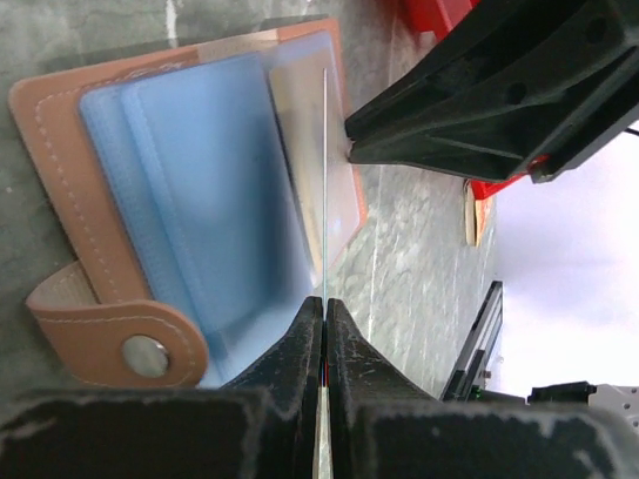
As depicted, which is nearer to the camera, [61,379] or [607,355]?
[61,379]

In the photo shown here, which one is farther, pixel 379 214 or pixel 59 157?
pixel 379 214

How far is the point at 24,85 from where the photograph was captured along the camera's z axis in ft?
0.316

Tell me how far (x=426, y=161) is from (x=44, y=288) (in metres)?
0.170

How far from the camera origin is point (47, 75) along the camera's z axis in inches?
4.00

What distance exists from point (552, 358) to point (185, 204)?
805 mm

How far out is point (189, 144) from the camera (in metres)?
0.129

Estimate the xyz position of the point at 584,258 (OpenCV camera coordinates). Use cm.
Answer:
(40.7, 3.0, 69.2)

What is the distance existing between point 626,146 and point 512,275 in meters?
0.253

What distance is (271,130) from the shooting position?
16.4cm

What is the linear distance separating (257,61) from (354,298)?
143 millimetres

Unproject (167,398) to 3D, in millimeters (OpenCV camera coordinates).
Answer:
(-11, 12, 34)

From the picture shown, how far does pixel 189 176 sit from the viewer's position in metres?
0.129

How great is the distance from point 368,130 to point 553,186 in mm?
570

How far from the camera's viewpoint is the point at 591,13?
0.144 m

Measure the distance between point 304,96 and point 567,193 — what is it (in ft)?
2.029

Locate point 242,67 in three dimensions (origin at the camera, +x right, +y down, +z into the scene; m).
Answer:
(-0.025, -0.055, 0.150)

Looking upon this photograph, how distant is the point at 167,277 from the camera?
126 mm

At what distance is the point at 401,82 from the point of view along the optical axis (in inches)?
8.05

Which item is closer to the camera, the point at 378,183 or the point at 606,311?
the point at 378,183

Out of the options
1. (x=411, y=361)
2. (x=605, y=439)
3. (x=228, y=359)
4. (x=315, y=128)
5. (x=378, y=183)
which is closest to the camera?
(x=605, y=439)

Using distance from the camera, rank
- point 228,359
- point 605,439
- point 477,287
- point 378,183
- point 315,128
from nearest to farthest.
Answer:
point 605,439
point 228,359
point 315,128
point 378,183
point 477,287

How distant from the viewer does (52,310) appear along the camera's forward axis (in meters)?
0.094
